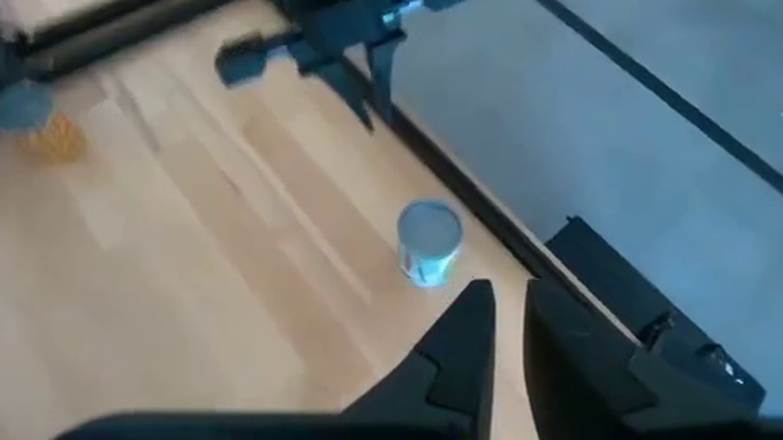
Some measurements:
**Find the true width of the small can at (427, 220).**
5.9 cm

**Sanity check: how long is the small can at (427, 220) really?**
9.5 cm

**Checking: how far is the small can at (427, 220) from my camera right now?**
51.6 cm

